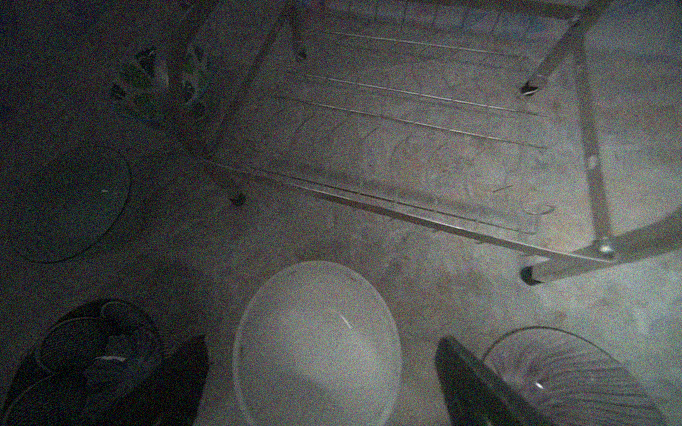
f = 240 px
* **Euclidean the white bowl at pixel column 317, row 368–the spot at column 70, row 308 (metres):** 0.261
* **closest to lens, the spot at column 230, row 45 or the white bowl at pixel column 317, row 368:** white bowl at pixel column 317, row 368
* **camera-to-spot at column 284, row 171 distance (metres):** 0.289
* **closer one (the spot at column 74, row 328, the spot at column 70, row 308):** spot at column 74, row 328
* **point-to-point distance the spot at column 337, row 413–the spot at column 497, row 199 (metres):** 0.252
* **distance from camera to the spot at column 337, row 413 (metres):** 0.200
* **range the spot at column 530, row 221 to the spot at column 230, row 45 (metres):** 0.464
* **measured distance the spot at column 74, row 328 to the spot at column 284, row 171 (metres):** 0.225
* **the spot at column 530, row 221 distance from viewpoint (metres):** 0.246
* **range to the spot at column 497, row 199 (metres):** 0.257
